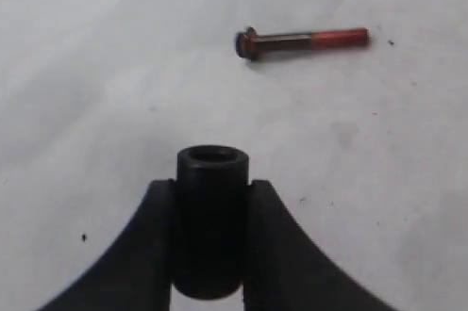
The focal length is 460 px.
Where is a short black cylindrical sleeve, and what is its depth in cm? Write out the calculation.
Location: (210, 237)
Opposite edges: (208, 299), (212, 145)
Apparent size = sqrt((212 - 208)^2 + (299 - 145)^2) = 154 px
Physical size: about 3.6 cm
Depth = focal length * physical size / apparent size = 460 * 3.6 / 154 = 10.8 cm
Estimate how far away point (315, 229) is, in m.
0.20
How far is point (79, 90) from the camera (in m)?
0.32
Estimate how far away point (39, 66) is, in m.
0.35
